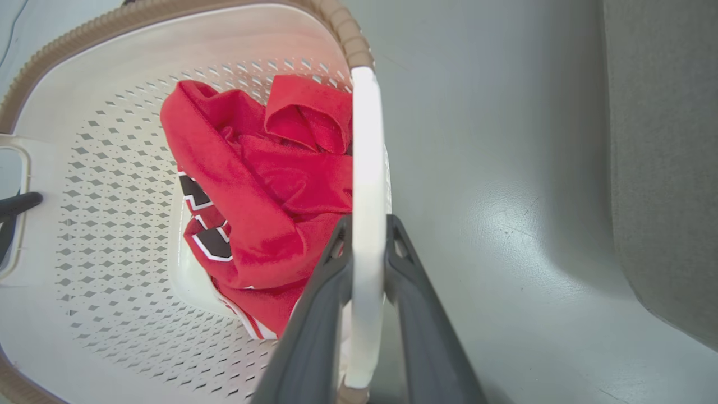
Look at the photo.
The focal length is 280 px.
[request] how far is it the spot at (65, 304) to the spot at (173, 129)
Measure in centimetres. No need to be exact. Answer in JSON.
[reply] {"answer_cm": 18}
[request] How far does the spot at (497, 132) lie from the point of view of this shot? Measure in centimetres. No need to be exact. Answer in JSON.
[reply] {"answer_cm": 21}
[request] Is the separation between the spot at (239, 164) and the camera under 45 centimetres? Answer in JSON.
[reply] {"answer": true}
